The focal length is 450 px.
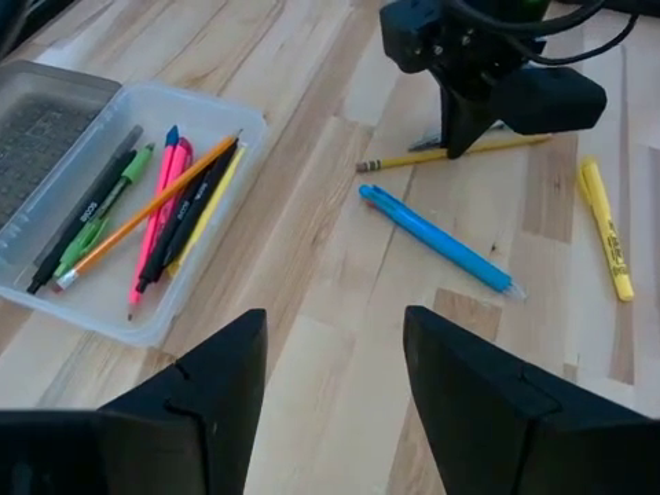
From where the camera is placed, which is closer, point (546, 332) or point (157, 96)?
point (546, 332)

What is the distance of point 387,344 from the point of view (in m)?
0.30

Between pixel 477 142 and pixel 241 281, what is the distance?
9.88 inches

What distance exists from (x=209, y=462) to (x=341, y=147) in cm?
36.6

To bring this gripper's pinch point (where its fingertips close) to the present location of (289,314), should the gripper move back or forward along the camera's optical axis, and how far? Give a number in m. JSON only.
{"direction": "forward", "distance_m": 0.203}

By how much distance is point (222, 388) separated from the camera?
66mm

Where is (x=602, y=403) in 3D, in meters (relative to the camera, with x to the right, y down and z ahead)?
(0.038, 0.022, 0.064)

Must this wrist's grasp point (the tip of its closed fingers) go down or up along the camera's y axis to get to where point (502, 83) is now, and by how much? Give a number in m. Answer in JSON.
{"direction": "up", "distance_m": 0.128}

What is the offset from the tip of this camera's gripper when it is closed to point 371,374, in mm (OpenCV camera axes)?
(25, 63, 183)

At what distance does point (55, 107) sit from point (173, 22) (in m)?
0.18

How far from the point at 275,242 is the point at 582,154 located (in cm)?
29.0

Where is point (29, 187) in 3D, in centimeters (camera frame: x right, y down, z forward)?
(-25.1, -5.0, 35.2)

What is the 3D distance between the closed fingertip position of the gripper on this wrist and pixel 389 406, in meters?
0.19

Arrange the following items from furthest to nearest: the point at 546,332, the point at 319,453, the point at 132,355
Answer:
1. the point at 546,332
2. the point at 132,355
3. the point at 319,453

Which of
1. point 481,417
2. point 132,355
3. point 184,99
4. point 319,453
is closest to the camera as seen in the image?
point 481,417

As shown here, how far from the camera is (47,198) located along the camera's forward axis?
1.037 feet

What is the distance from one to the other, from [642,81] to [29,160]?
0.60 m

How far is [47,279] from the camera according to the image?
1.005 feet

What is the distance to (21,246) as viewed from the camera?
0.988 feet

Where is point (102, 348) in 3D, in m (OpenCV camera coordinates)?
(-0.154, 0.068, 0.288)

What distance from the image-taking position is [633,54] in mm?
510

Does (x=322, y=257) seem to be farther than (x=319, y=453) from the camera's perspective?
Yes

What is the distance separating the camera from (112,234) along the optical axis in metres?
0.32

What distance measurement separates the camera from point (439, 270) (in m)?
0.34

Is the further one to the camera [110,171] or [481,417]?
[110,171]

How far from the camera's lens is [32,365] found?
278mm

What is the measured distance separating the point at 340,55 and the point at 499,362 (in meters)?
0.47
